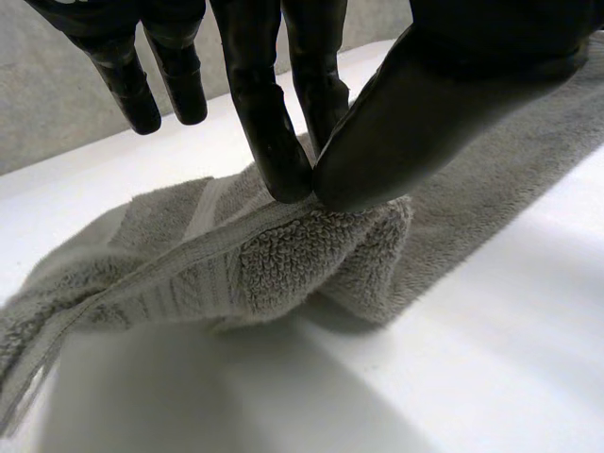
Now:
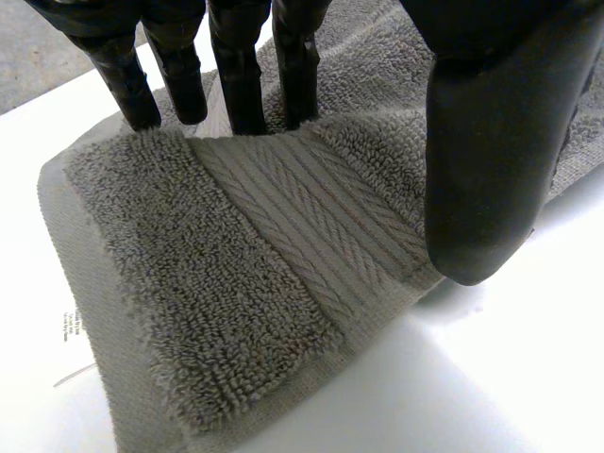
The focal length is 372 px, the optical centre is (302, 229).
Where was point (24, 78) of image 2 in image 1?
[26, 147]
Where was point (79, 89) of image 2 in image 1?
[77, 161]
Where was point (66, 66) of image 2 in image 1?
[66, 139]
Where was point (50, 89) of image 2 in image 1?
[48, 157]
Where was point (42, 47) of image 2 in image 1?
[48, 122]
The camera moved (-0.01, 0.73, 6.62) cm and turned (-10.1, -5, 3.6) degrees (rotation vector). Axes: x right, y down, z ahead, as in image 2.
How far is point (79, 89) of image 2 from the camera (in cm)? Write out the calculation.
Match in image 1: (77, 161)
Lens distortion: small
Without the rotation = (77, 161) rotated by (10.1, 5, -3.6) degrees = (105, 109)
Parallax in x = 105 - 79 = 26 px
Pixels from centre = 105 - 302 = -197 px
Depth = (focal length · move right - pixels from centre · move ahead) / parallax = (372 · (-0.01) - (-197) · 6.62) / 26 = (-3.72 - (-1304.14)) / 26 = 1300.42 / 26 = 50.0 cm
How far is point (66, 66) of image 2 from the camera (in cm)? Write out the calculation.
Match in image 1: (66, 139)
Lens distortion: small
Without the rotation = (66, 139) rotated by (10.1, 5, -3.6) degrees = (91, 87)
Parallax in x = 91 - 66 = 25 px
Pixels from centre = 91 - 302 = -211 px
Depth = (focal length · move right - pixels from centre · move ahead) / parallax = (372 · (-0.01) - (-211) · 6.62) / 25 = (-3.72 - (-1396.82)) / 25 = 1393.1 / 25 = 55.7 cm
